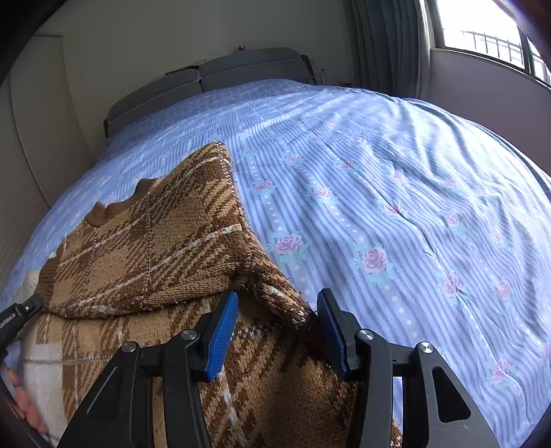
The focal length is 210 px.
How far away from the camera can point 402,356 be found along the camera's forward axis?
0.213 ft

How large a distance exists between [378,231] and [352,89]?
1.109m

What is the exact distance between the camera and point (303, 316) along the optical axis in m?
0.107

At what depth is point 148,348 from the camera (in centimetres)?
6.8

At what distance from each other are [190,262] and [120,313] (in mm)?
78

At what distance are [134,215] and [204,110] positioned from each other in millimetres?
940

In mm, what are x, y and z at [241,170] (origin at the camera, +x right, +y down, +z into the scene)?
(-45, -82, 250)

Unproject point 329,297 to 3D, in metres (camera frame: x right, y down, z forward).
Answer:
(0.026, 0.030, 0.102)

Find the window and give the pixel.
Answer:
[489,38]

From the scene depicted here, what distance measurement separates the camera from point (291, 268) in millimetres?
146

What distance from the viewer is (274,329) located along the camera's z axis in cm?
11.5

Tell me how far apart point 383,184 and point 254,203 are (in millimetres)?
136

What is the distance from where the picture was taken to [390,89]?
4.506 feet

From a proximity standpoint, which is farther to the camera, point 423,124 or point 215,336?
point 423,124

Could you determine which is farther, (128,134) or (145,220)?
(128,134)

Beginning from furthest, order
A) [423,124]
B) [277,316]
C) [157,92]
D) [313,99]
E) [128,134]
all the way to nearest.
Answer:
[157,92] > [128,134] > [313,99] > [423,124] > [277,316]

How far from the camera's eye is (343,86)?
5.887ft

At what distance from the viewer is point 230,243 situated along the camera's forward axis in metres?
0.139
